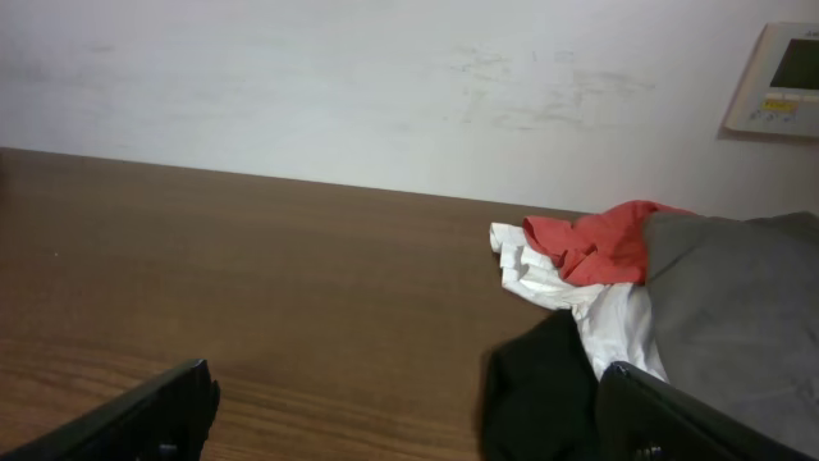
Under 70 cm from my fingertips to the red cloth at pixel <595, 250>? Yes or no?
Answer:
Yes.
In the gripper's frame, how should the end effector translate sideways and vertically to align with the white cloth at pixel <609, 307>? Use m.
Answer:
Right 0.183 m, down 0.149 m.
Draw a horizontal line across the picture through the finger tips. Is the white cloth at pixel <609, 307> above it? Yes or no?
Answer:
Yes.
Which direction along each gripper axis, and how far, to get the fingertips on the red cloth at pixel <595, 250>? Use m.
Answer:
Right 0.204 m, down 0.136 m, forward 0.330 m.
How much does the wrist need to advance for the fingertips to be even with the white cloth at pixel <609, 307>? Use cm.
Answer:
Approximately 24.1 cm.
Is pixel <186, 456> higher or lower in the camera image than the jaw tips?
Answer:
Lower.
